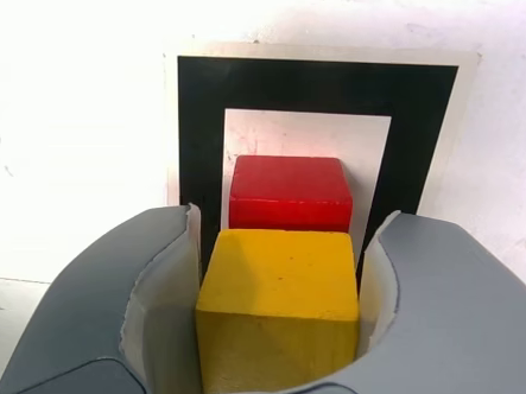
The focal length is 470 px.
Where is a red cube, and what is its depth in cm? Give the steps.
Location: (278, 192)
Opposite edges: (231, 191), (351, 195)
Size in pixels = √((351 − 231)² + (195 − 191)²) = 120 px
Real size ≈ 3.9 cm
Depth = focal length × real size / size in pixels = 470 × 3.9 / 120 = 15.3 cm
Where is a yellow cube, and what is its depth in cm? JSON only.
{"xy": [278, 305], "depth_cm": 11.5}
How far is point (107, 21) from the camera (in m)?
0.166
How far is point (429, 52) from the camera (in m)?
0.157
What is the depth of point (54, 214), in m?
0.213
